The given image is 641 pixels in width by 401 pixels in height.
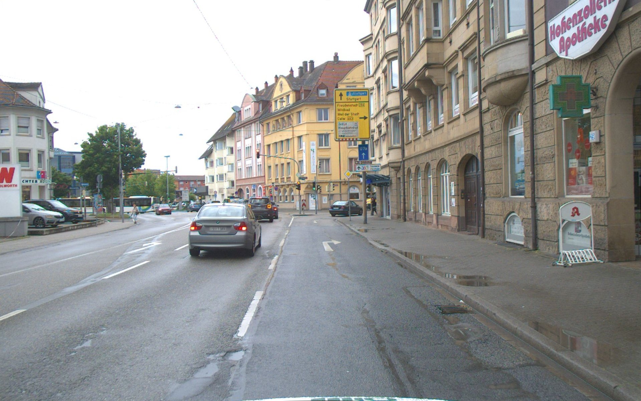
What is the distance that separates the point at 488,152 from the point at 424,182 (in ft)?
31.5

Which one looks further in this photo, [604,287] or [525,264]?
[525,264]

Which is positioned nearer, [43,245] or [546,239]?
[546,239]

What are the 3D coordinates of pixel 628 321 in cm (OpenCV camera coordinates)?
(353, 138, 629)

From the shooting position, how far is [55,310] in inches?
292

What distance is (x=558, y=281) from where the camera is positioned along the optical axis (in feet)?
30.1

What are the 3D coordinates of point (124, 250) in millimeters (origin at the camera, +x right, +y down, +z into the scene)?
(-6329, 1604, 16966)

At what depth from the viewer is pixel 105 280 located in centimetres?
1014

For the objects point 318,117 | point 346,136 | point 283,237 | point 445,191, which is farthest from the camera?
point 318,117

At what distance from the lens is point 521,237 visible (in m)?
15.0

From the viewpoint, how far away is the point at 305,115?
72.4 meters

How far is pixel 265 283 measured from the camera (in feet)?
32.6

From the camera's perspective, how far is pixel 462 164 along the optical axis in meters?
20.7

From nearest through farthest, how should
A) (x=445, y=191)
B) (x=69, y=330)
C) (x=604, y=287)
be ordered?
(x=69, y=330)
(x=604, y=287)
(x=445, y=191)

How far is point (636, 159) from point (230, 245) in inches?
363

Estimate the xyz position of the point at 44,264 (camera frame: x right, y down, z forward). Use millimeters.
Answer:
(-7473, 1704, 14328)

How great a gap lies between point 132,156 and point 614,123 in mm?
62849

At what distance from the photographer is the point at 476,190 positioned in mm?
19591

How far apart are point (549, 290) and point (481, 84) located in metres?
10.4

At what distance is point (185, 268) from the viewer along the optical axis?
12061 millimetres

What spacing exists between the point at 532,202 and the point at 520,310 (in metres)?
7.61

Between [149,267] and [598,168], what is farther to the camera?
[149,267]

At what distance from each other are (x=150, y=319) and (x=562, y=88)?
8.64 m
